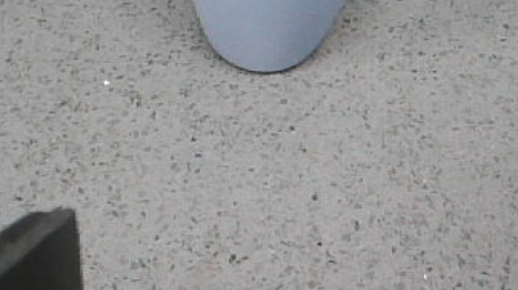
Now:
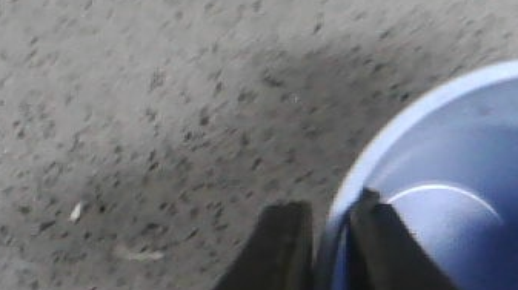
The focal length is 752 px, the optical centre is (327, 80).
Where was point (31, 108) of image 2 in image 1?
out of view
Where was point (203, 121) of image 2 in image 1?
out of view
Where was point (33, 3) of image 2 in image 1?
out of view
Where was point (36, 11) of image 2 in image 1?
out of view
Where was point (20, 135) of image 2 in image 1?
out of view
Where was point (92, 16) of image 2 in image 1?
out of view
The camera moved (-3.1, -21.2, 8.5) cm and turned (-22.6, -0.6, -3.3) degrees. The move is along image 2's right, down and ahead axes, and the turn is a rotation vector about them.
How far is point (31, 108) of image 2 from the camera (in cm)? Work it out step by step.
In image 1: out of view, so can't triangulate
Estimated depth ≈ 21.9 cm
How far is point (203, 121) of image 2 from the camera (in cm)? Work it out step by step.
In image 1: out of view, so can't triangulate
Estimated depth ≈ 22.6 cm
